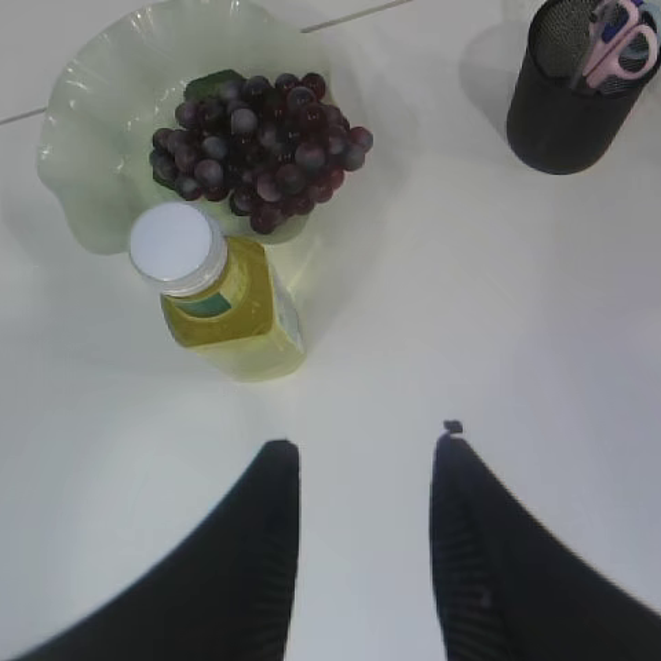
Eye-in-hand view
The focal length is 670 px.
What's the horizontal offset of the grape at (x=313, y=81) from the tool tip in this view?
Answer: 3.2 cm left.
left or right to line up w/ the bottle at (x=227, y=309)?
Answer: Left.
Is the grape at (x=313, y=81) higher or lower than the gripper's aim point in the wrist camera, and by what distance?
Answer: 5.4 cm up.
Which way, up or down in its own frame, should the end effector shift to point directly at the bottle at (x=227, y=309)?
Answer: Down.
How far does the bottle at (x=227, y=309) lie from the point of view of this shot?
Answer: Approx. 34.9 cm.
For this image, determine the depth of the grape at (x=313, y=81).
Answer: Approx. 46.1 cm.
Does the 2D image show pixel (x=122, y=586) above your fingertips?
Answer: No.
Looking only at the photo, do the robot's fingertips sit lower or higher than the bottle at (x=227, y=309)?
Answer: Lower.
